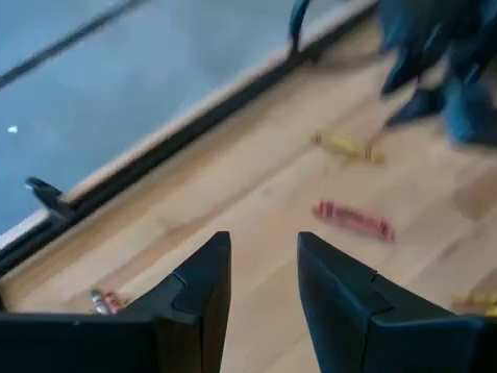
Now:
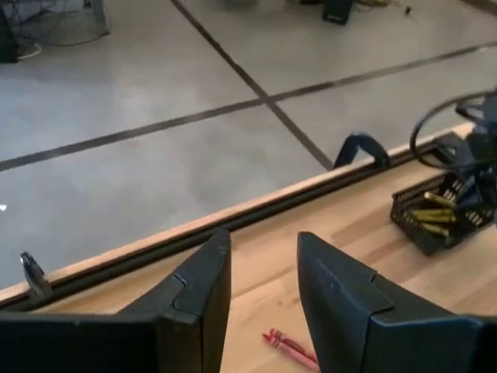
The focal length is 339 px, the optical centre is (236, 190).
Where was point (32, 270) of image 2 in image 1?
[45, 196]
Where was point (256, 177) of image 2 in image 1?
[265, 33]
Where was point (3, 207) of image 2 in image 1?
[14, 129]
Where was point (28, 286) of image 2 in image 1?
[47, 211]
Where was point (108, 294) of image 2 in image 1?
[134, 201]
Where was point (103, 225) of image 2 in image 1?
[117, 125]
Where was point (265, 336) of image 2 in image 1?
[315, 208]
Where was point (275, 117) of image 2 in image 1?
out of view
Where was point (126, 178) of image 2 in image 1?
[124, 69]
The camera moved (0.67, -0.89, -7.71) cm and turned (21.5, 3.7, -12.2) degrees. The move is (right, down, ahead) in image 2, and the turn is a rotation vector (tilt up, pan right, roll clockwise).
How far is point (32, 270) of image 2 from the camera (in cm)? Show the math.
Match in image 1: (45, 196)
Lens distortion: small
With the camera's turn undone = (45, 196) rotated by (-21.5, -3.7, 12.2) degrees = (-8, 283)
Shift in x = -8 - 32 = -40 px
Pixels from centre = -8 - 236 = -244 px
Depth = (focal length · move right - pixels from centre · move ahead) / shift = (339 · 0.67 - (-244) · (-7.71)) / (-40) = (227.13 - 1881.24) / (-40) = -1654.11 / (-40) = 41.4 cm
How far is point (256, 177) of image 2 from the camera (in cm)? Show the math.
Match in image 1: (265, 33)
Lens distortion: small
With the camera's turn undone = (265, 33) rotated by (-21.5, -3.7, 12.2) degrees = (258, 176)
Shift in x = 258 - 256 = 2 px, too small to triangulate
Depth by eye ≈ 180.3 cm
